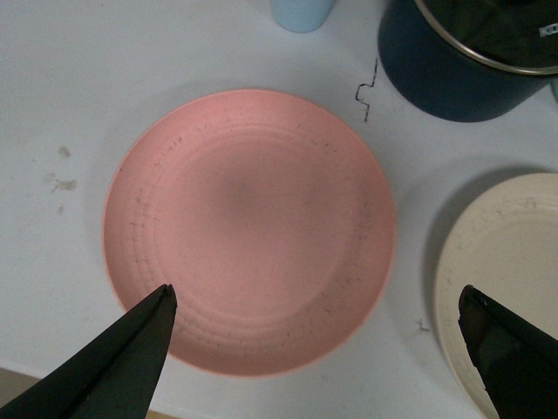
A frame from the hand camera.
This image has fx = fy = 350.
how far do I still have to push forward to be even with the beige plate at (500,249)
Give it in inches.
6.4 inches in the pointing direction.
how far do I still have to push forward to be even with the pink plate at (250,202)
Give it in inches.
7.3 inches in the pointing direction.
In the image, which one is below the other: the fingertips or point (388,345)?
In the image, point (388,345) is below the fingertips.
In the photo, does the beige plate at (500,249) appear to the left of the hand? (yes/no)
no
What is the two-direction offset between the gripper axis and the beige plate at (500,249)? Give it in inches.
Shift 7.1 inches to the right and 4.1 inches down.
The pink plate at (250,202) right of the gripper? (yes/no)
no
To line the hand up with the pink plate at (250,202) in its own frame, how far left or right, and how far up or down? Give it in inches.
The alignment correction needed for the pink plate at (250,202) in the gripper's own frame is 1.3 inches to the left and 2.8 inches down.
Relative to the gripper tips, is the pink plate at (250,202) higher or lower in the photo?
In the photo, the pink plate at (250,202) appears higher than the gripper tips.
